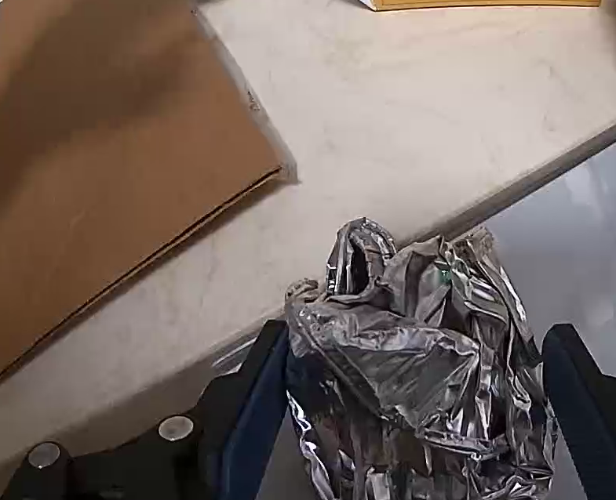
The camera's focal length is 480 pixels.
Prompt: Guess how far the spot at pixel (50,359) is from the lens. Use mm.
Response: 181 mm

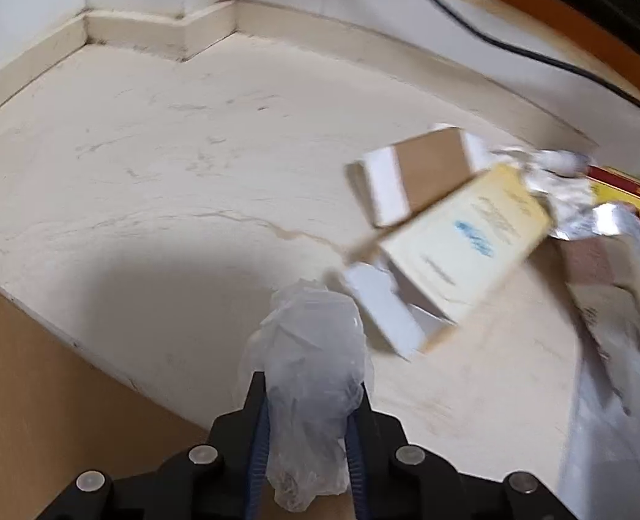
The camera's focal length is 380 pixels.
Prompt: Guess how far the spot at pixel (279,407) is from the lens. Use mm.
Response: 107 mm

